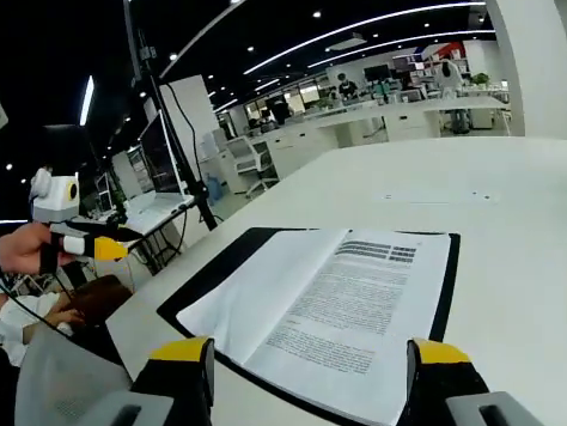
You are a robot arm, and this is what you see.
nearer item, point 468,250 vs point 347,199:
Point 468,250
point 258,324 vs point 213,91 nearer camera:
Point 258,324
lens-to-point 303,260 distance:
42.1 centimetres
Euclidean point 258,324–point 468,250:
31.8 centimetres
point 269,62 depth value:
523.5 centimetres
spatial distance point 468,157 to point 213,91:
582.8 centimetres
